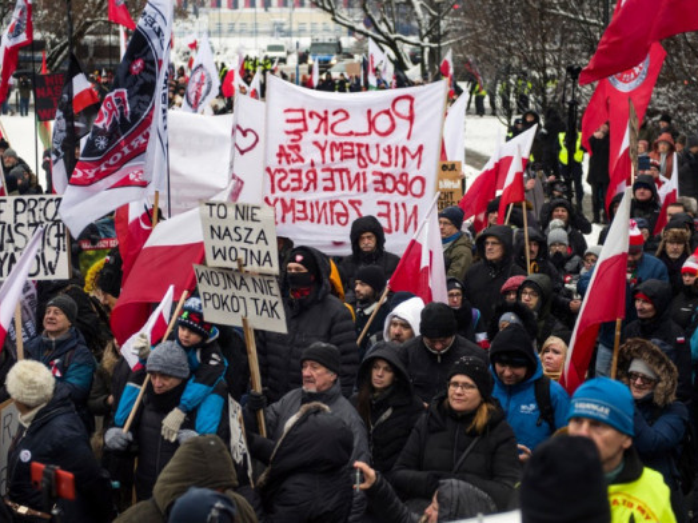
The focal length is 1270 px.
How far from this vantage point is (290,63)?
67333 millimetres

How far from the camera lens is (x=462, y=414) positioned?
5.18 m

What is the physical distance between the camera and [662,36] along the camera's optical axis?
7.19m

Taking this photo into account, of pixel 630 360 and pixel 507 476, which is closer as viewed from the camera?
pixel 507 476

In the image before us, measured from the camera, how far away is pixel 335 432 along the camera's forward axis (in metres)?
4.94

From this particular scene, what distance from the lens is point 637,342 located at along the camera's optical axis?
5909 millimetres

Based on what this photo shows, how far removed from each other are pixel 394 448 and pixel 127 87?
3.58 m

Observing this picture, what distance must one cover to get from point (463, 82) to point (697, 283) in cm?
4266

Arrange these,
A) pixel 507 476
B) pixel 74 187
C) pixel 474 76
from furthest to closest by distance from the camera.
pixel 474 76
pixel 74 187
pixel 507 476

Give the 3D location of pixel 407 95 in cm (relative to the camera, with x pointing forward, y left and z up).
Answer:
(928, -43, 121)

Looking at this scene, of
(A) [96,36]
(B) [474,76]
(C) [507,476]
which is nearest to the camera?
(C) [507,476]

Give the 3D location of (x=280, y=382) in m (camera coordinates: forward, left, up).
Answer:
(7.05, 0.38, -0.67)

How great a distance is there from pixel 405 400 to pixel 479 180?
567 centimetres

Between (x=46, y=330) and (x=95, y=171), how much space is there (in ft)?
4.59

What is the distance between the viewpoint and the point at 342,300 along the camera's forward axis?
26.0ft

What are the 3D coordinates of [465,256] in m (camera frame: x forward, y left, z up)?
(9.62, -0.88, 0.04)

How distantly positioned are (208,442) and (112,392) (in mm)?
2575

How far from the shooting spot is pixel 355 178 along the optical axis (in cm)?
944

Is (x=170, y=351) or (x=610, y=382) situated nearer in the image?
(x=610, y=382)

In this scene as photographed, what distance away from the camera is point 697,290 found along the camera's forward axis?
8115mm

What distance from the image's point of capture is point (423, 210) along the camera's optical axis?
30.5 feet

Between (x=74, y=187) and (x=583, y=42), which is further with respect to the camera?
(x=583, y=42)

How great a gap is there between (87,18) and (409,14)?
54.5 feet
